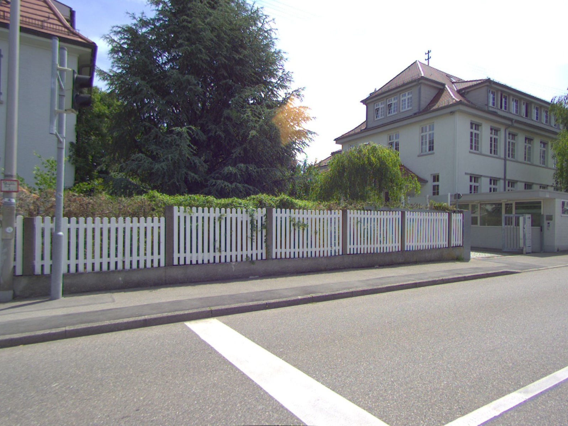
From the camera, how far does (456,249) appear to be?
12.8m

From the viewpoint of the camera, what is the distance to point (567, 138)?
77.0 ft

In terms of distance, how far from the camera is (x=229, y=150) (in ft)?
48.0

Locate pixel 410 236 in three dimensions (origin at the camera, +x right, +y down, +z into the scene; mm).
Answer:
(4135, 752, 11556)

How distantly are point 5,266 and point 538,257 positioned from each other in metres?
16.1

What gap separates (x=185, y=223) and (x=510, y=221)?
17.4 metres

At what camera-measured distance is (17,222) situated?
5983mm

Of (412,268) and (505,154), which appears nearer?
(412,268)

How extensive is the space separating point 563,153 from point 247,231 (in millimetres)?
25503

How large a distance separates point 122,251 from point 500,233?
54.9 feet

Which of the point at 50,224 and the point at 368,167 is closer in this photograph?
the point at 50,224

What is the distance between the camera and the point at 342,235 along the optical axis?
9905 mm

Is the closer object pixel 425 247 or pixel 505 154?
pixel 425 247

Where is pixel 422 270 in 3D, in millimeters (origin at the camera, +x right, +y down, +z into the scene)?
(3618, 1456, 9253)

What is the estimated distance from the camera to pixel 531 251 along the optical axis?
14.9 metres

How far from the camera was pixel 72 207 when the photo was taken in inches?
274

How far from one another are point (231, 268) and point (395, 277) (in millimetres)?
3909

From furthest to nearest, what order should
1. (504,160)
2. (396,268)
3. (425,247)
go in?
(504,160), (425,247), (396,268)

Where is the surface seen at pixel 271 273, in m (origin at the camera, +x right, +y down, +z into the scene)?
(-0.31, 1.42, 8.51)

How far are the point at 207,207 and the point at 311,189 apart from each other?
8.94 metres

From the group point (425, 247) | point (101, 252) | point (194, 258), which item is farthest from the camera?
point (425, 247)

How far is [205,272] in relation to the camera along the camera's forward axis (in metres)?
7.71

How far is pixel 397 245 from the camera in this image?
11.2m
